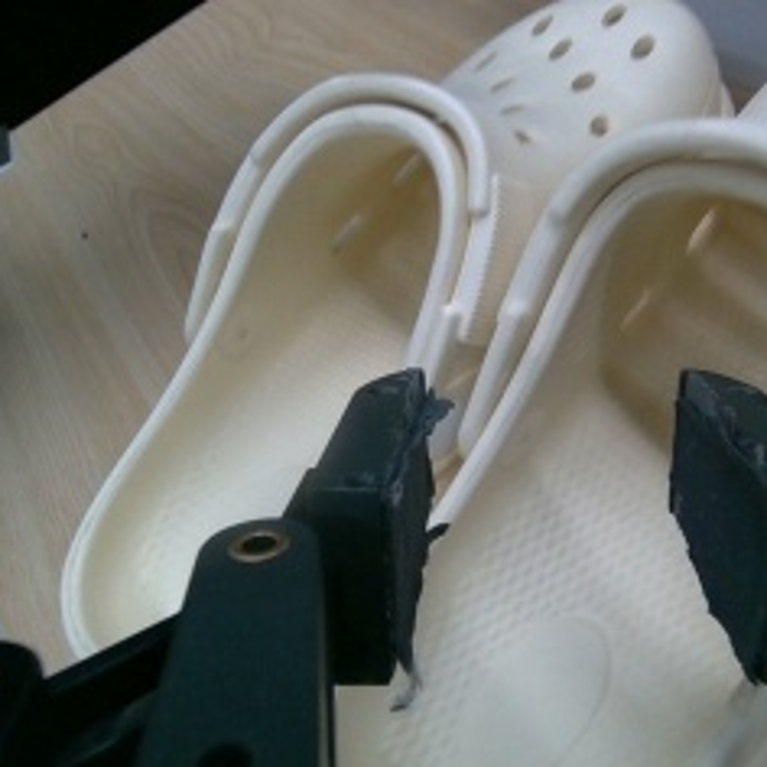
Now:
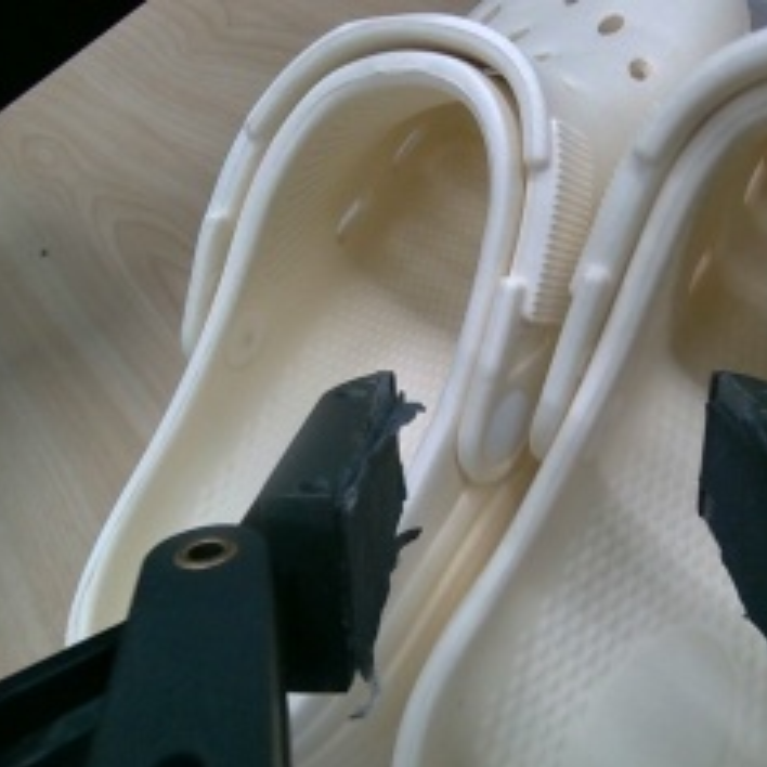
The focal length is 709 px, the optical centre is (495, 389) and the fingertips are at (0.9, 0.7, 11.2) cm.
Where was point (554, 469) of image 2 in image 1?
[471, 471]
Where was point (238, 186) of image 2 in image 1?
[242, 203]
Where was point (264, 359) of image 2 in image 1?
[256, 352]
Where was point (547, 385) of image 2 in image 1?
[472, 398]
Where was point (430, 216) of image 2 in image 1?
[420, 235]
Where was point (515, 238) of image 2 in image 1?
[457, 272]
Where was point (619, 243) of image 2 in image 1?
[536, 285]
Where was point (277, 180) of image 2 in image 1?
[274, 201]
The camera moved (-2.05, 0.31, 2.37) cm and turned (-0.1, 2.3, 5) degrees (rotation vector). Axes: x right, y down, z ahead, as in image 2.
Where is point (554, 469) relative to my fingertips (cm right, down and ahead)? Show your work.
In image 1: (471, 471)
Lens distortion: small
Without the rotation = (471, 471) rotated by (0.1, -2.3, -5) degrees = (450, 473)
Disparity in x = 450 - 554 = -104 px
Pixels from centre = 450 - 495 = -45 px
Depth = (focal length · move right - pixels from centre · move ahead) / disparity = (709 · (-2.05) - (-45) · 2.37) / (-104) = (-1453.45 - (-106.65)) / (-104) = -1346.8 / (-104) = 12.9 cm
Right of the camera = (x - centre x) · depth / focal length = (554 - 495) · 12.9 / 709 = 1.1 cm
Down from the camera = (y - centre y) · depth / focal length = (469 - 389) · 12.9 / 709 = 1.5 cm
Offset = (right, down, depth) - fingertips = (1.1, 1.5, 12.9) - (0.9, 0.7, 11.2) = (0.2, 0.8, 1.7) cm
Between the fingers? maybe
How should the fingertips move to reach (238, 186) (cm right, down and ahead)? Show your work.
In image 1: (242, 203)
Lens distortion: small
Without the rotation = (242, 203) rotated by (0.1, -2.3, -5) degrees = (194, 223)
Disparity in x = 194 - 238 = -44 px
Pixels from centre = 194 - 495 = -301 px
Depth = (focal length · move right - pixels from centre · move ahead) / disparity = (709 · (-2.05) - (-301) · 2.37) / (-44) = (-1453.45 - (-713.37)) / (-44) = -740.08 / (-44) = 16.8 cm
Right of the camera = (x - centre x) · depth / focal length = (238 - 495) · 16.8 / 709 = -6.1 cm
Down from the camera = (y - centre y) · depth / focal length = (186 - 389) · 16.8 / 709 = -4.8 cm
Offset = (right, down, depth) - fingertips = (-6.1, -4.8, 16.8) - (0.9, 0.7, 11.2) = (-7.0, -5.5, 5.6) cm
Between the fingers? no
